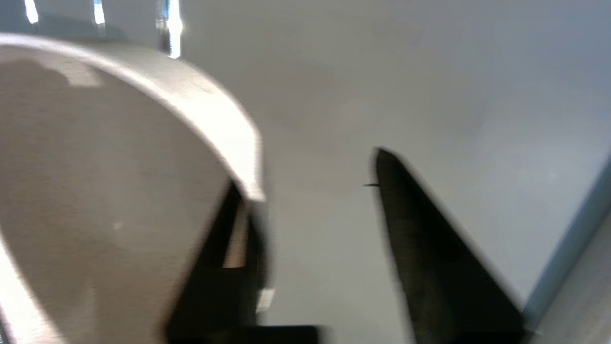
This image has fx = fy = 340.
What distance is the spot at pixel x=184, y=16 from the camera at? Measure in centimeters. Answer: Approximately 19.3 cm.
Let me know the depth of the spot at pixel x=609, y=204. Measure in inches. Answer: Approximately 6.7 in.
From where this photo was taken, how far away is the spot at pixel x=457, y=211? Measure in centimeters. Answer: Approximately 19.3 cm.
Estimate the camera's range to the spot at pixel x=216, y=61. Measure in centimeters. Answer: Approximately 20.1 cm.
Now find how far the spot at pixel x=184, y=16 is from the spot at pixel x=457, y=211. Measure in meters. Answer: Approximately 0.191 m.
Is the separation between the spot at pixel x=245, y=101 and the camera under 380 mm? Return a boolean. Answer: True
